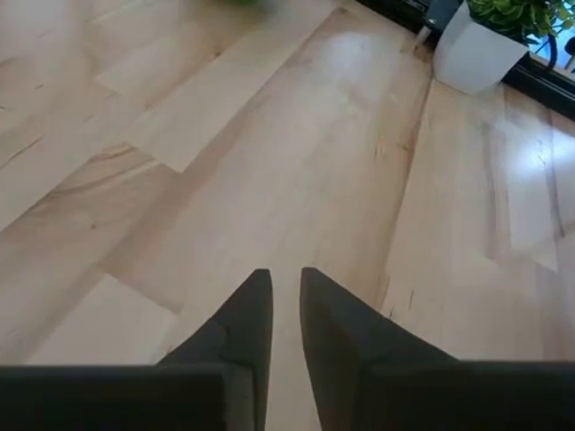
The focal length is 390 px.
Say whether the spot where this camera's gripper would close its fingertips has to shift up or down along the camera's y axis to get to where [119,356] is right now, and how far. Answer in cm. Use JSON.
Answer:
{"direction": "down", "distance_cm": 4.0}

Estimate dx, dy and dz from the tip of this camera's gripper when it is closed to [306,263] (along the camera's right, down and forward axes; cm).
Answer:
(1.0, 0.8, 11.6)

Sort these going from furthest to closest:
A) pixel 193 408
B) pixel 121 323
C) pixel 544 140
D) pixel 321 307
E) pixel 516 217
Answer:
1. pixel 544 140
2. pixel 516 217
3. pixel 121 323
4. pixel 321 307
5. pixel 193 408

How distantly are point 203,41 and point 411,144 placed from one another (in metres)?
0.20

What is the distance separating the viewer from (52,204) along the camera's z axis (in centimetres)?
18.7

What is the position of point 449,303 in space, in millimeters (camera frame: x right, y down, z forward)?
(100, 55, 250)

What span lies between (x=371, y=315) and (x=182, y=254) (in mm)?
140

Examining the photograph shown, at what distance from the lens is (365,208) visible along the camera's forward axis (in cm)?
27.4

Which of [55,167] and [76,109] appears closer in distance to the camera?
[55,167]

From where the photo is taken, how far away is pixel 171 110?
0.858ft

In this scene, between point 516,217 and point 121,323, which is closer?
point 121,323

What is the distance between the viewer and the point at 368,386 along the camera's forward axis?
63 mm

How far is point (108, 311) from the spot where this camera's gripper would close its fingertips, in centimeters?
10.2

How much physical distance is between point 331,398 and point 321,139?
0.802 feet

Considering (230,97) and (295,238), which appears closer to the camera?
(295,238)

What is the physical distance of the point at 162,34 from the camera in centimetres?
31.3

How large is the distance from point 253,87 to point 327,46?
0.448 ft

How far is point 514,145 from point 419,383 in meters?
0.44

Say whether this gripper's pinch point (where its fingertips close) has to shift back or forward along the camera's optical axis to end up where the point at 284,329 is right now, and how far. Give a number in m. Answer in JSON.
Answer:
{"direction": "forward", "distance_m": 0.086}

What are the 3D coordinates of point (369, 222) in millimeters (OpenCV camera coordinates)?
(54, 5, 268)

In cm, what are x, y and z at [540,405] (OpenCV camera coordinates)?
(2.3, 1.8, 3.8)

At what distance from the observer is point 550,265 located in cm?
31.5

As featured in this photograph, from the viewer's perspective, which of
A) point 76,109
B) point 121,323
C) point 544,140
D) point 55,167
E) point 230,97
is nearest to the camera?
point 121,323

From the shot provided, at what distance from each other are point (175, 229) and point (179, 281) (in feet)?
0.10

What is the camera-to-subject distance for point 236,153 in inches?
10.20

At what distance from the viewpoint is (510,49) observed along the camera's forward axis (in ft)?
1.32

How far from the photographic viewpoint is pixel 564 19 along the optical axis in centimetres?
38.5
